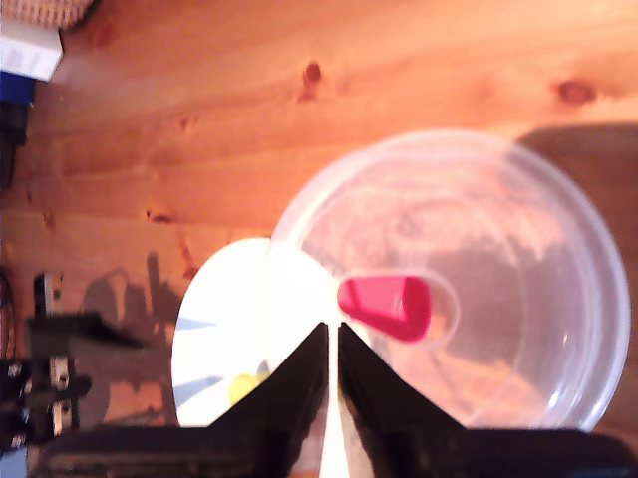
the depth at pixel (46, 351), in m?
0.30
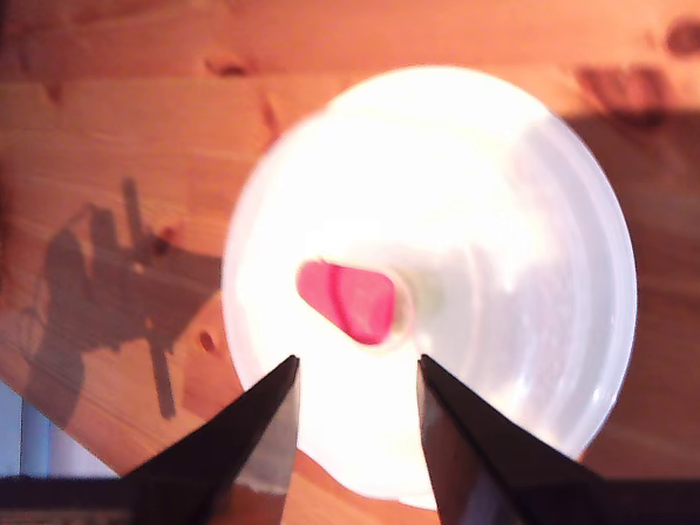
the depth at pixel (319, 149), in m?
0.28
